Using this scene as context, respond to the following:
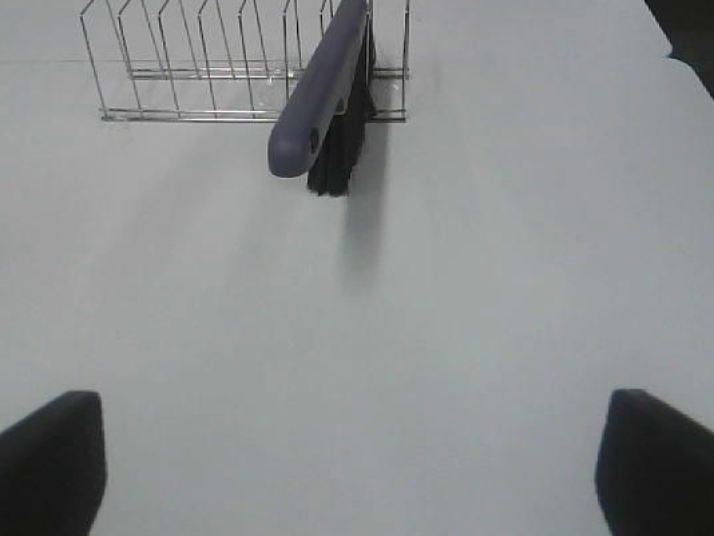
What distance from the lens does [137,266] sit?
521mm

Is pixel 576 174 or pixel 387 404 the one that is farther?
pixel 576 174

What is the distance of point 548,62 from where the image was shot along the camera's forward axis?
2.396 ft

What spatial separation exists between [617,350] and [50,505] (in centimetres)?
42.0

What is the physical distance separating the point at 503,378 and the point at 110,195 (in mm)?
368

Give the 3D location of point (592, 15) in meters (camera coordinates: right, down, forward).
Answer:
(0.280, -0.301, 0.803)

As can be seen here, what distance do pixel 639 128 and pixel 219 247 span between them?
40.8 cm

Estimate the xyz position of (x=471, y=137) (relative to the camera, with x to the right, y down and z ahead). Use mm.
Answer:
(108, -124, 636)

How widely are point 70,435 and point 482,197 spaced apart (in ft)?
1.639

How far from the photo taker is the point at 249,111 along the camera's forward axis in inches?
26.56

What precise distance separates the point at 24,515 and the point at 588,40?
789mm

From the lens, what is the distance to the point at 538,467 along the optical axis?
1.303 feet

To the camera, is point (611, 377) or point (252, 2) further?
point (252, 2)

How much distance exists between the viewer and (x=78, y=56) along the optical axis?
758 millimetres

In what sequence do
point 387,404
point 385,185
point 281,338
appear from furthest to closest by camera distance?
point 385,185, point 281,338, point 387,404

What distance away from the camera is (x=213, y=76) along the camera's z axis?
0.717 m

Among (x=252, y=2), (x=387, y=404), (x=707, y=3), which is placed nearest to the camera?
(x=387, y=404)

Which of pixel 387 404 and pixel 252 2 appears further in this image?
pixel 252 2

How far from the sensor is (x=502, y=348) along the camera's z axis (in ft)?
1.505

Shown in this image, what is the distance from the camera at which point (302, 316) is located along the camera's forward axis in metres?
0.482

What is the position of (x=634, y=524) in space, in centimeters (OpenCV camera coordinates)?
(4.5, 4.1, 11.0)

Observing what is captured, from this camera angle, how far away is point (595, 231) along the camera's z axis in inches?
21.22

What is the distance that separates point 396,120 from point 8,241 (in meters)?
0.362
